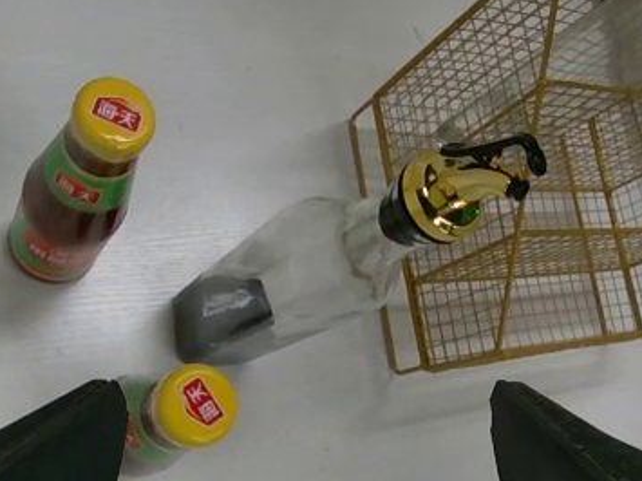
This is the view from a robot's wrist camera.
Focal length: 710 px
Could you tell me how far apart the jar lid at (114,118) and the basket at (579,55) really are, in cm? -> 30.0 cm
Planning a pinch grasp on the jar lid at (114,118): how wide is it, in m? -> 0.032 m
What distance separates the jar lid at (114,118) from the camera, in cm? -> 28.5 cm
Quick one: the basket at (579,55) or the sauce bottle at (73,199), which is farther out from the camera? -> The basket
